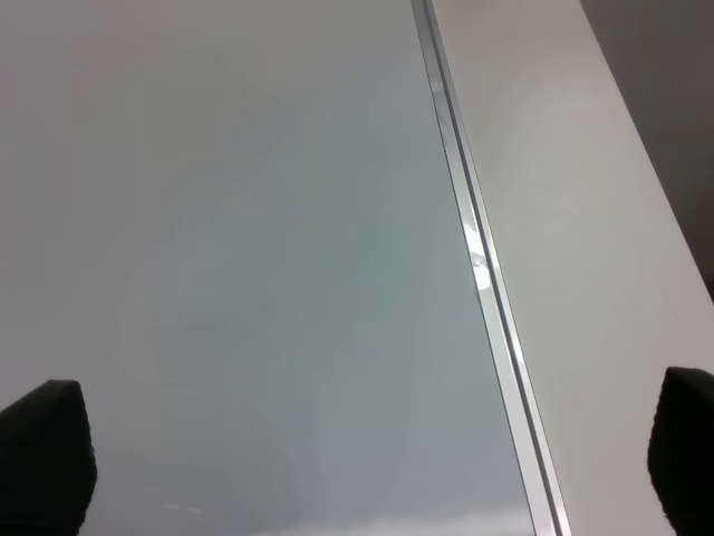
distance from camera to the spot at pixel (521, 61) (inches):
22.3
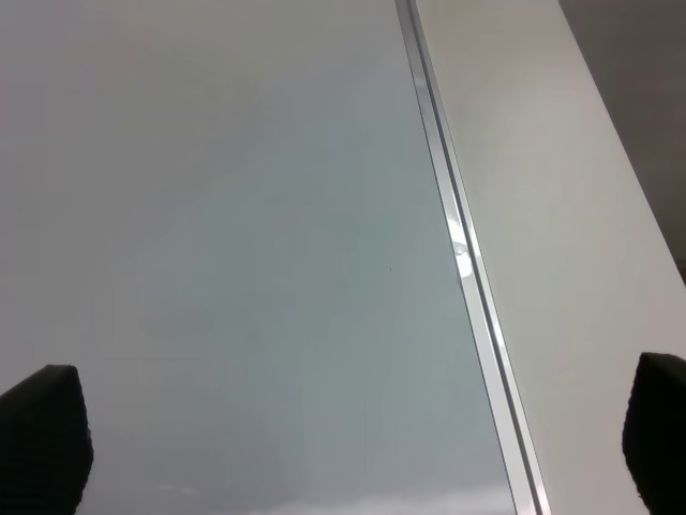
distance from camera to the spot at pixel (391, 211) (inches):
18.7
